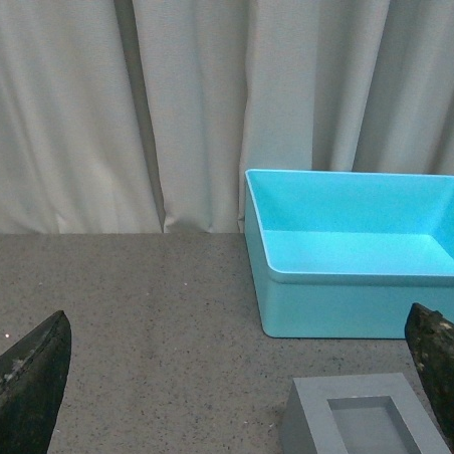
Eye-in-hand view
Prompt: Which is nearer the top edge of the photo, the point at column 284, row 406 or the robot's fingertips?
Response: the robot's fingertips

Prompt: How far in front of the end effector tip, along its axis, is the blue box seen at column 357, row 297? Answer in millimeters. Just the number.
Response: 243

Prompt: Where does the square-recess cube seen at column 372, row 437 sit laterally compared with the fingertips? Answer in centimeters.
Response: right 11.7

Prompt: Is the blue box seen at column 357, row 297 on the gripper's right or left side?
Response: right

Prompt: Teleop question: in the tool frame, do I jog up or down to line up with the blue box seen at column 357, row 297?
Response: down

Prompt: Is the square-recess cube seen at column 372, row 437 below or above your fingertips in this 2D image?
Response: below

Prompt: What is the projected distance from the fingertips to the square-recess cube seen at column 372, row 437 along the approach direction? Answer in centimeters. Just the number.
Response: 10.0

